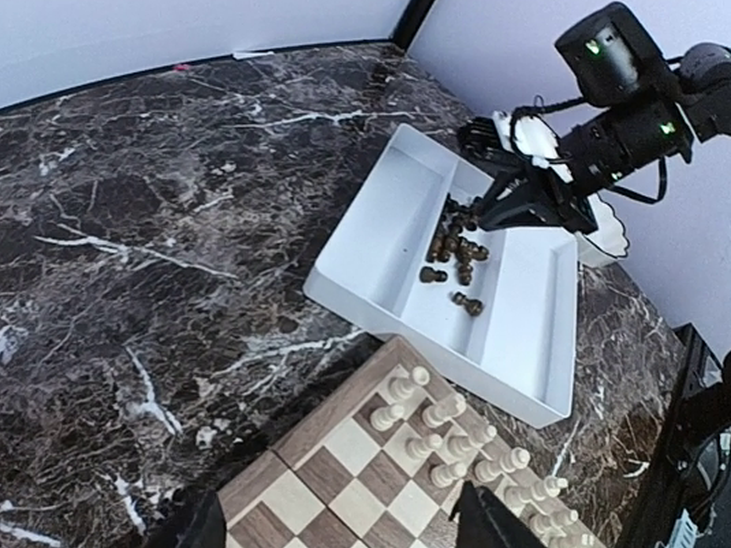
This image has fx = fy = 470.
I want to know how far the spot at pixel 187,104 is from the camera. [m] Number only. -> 0.46
I want to know how far the spot at pixel 243,398 is from the camera. [m] Number only. -> 0.32
I want to know how far the spot at pixel 181,92 is from the camera. [m] Number only. -> 0.47
I want to know how far the spot at pixel 316,309 is from the camera. [m] Number only. -> 0.38
